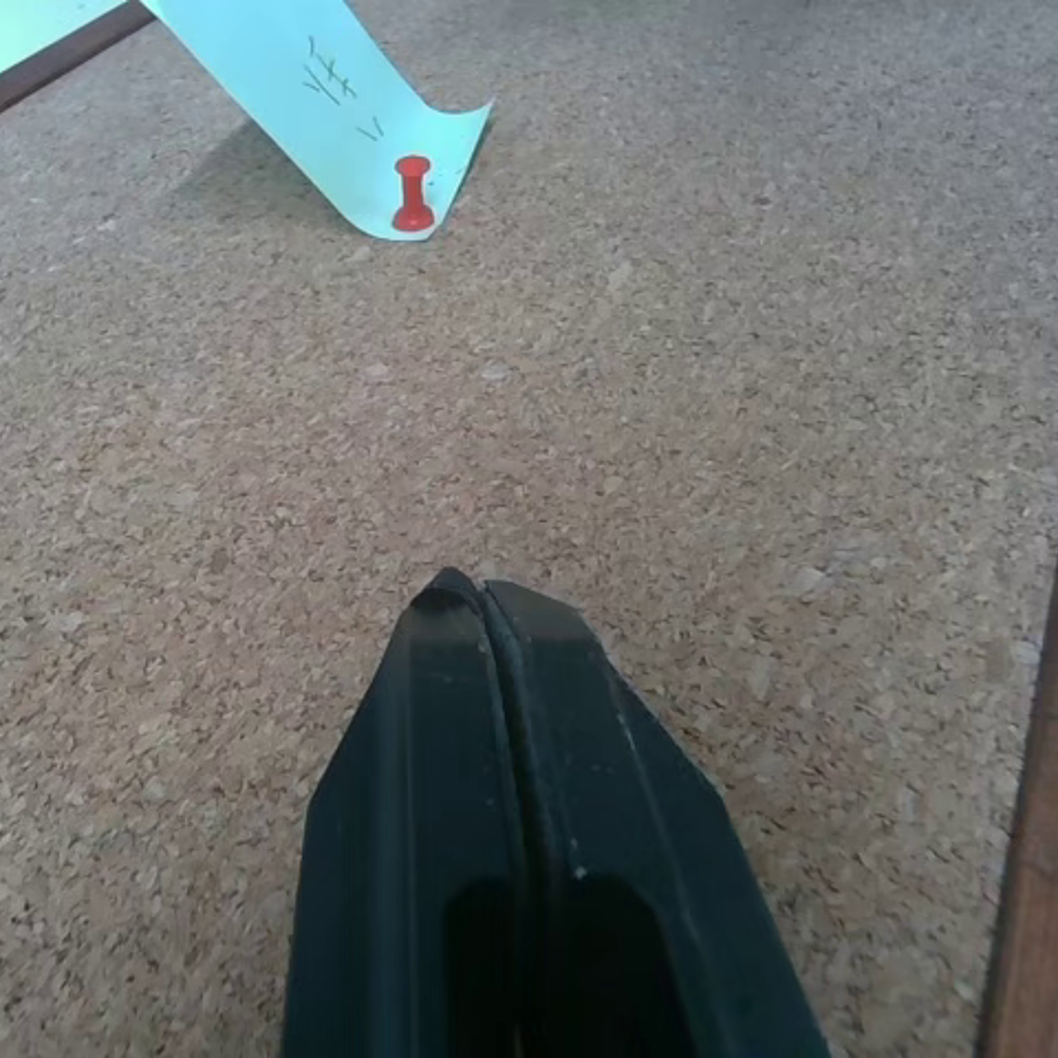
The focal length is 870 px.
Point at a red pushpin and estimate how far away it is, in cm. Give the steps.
Position in the image: (408, 195)
Opposite edges: (413, 155), (413, 230)
Span in the image = 230 − 155 = 75 px
Physical span ≈ 1.4 cm
Distance from the camera = focal length × physical span / span in the image = 870 × 1.4 / 75 = 16.2 cm
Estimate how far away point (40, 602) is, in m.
0.119
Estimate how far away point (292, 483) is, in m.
0.128
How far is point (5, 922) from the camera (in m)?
0.091
